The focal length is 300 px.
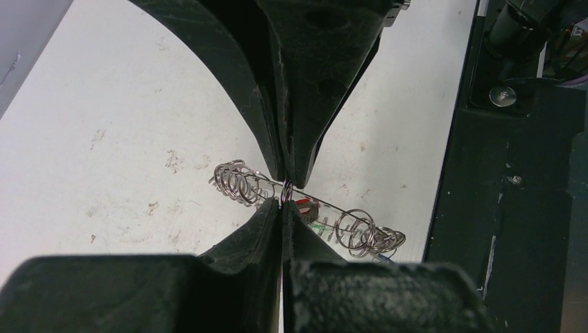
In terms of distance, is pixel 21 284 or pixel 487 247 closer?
pixel 21 284

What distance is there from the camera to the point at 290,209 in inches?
4.89

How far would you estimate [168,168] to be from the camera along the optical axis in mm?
429

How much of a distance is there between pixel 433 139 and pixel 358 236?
15.5cm

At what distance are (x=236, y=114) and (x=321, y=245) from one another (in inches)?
14.73

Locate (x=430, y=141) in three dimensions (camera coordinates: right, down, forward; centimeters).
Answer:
(17.4, -3.6, 37.6)

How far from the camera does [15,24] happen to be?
0.53m

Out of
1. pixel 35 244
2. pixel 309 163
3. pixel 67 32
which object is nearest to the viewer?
pixel 309 163

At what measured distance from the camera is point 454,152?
0.37 meters

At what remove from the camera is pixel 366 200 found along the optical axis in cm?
36.8

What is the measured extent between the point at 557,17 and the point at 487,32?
10.2 cm

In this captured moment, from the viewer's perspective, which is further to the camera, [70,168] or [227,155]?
[70,168]

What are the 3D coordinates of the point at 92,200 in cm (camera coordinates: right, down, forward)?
(-29.2, 4.4, 43.5)

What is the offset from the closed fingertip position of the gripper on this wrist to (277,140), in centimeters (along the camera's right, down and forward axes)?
(-0.1, -2.9, -2.9)

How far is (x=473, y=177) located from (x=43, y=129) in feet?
2.12

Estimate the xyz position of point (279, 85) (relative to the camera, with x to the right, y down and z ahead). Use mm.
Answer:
(-4, -27, 94)

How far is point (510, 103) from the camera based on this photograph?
367 mm

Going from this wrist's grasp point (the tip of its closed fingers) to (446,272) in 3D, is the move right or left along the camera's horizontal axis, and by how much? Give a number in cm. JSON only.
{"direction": "right", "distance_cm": 2.2}

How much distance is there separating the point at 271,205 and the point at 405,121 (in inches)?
12.38

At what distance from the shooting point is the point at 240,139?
0.42 metres

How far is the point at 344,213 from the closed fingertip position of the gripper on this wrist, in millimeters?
229

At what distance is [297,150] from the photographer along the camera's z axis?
0.393ft

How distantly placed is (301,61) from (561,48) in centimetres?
47.7

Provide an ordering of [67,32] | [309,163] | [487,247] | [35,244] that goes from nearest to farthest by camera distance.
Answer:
[309,163]
[487,247]
[35,244]
[67,32]

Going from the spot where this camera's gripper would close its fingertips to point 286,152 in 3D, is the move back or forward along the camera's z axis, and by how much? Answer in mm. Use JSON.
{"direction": "back", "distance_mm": 24}

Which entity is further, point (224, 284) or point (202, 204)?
point (202, 204)

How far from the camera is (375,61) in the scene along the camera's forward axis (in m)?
0.42
